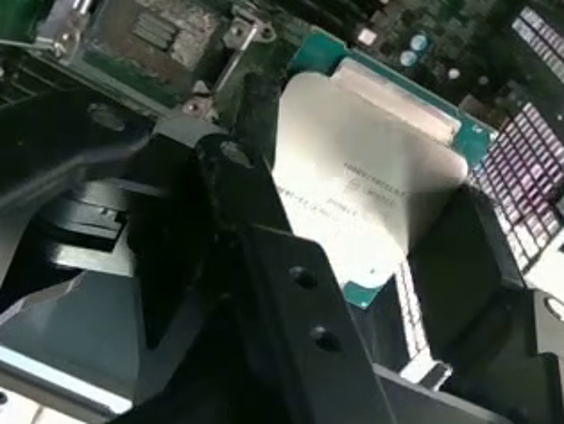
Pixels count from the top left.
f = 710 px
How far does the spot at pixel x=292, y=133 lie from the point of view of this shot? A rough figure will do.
141 millimetres
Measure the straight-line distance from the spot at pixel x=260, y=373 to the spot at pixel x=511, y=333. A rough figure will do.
55 millimetres
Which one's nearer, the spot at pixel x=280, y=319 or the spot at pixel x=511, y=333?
the spot at pixel x=280, y=319
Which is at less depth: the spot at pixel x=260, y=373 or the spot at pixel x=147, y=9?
the spot at pixel x=260, y=373
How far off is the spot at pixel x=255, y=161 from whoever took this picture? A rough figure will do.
115 millimetres
